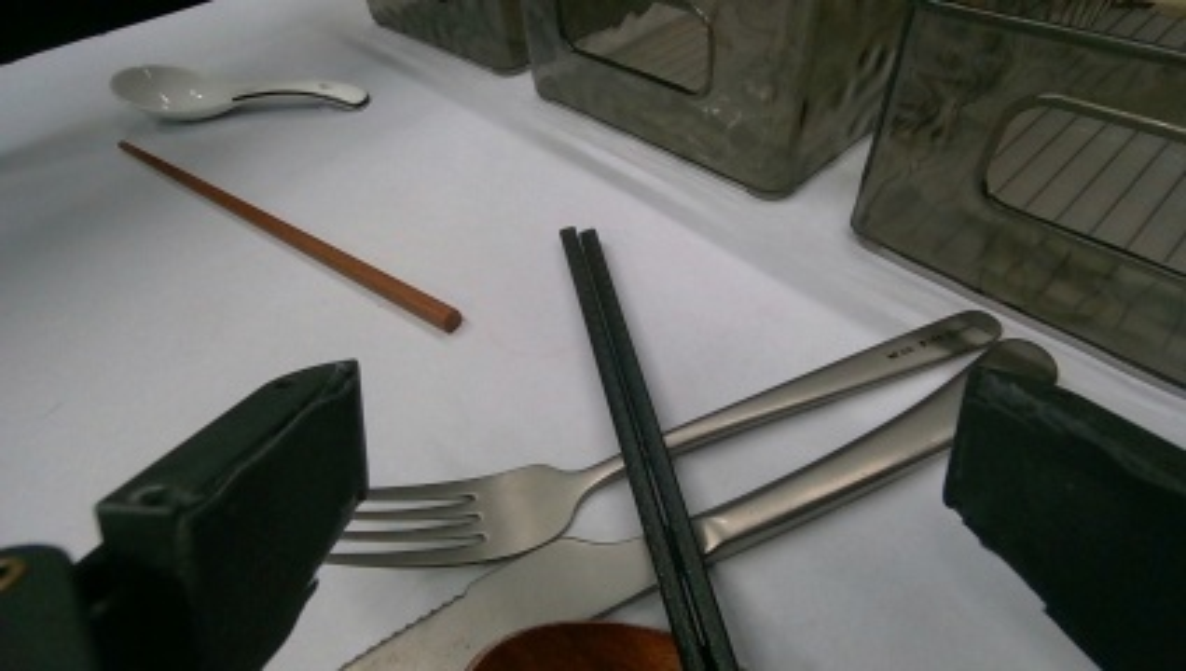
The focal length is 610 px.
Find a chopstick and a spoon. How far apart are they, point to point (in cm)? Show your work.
Chopstick: at (437, 314), depth ≈ 19.9 cm
Spoon: at (619, 638), depth ≈ 12.3 cm
Offset across the image ≈ 8.8 cm
Depth offset = 19.9 - 12.3 = 7.6 cm
Distance = sqrt(offset across the image^2 + depth offset^2) = sqrt(8.8^2 + 7.6^2) = 11.6 cm
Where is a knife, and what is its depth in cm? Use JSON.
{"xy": [569, 580], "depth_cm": 13.9}
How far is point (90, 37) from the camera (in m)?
0.451
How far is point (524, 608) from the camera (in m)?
0.136
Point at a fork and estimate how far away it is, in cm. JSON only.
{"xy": [488, 518], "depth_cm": 15.2}
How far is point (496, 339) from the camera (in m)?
0.196
